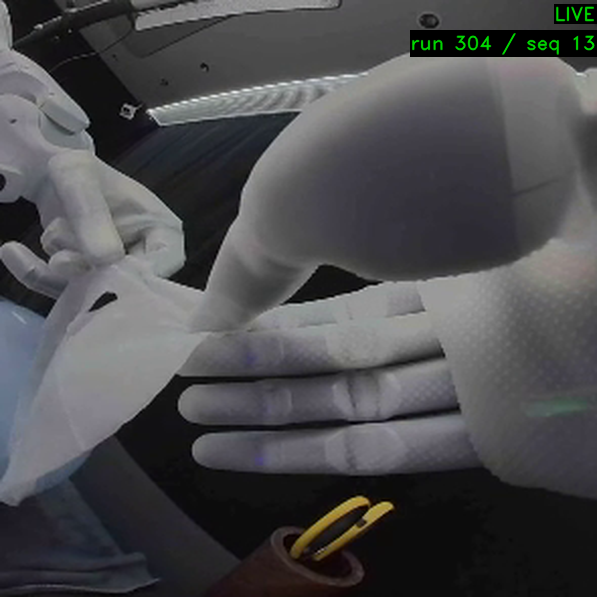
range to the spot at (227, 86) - 5.3 feet.
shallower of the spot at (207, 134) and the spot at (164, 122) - The spot at (207, 134).
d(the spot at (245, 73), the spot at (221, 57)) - 0.6 feet.
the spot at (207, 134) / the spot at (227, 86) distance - 1.3 feet.
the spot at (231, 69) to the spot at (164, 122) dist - 3.5 feet.
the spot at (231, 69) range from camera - 4.8 feet.
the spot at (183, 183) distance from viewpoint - 4.7 feet.
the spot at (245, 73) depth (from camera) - 4.8 feet.
